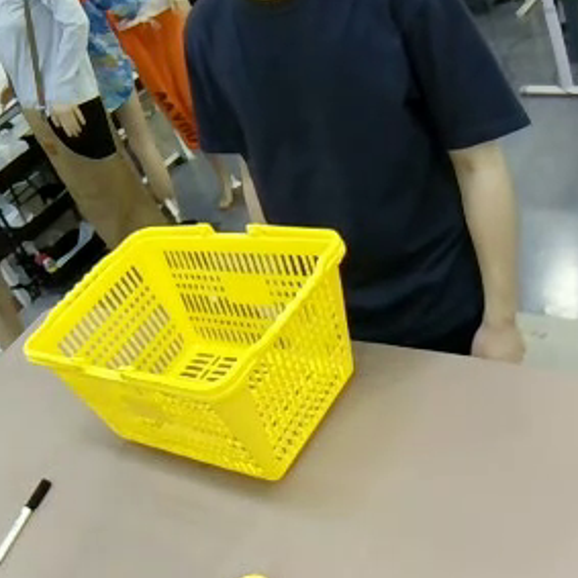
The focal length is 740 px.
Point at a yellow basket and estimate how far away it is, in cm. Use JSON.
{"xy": [203, 340], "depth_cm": 106.0}
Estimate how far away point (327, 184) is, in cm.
94.8
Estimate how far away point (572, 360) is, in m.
2.010
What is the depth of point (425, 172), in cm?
91.0
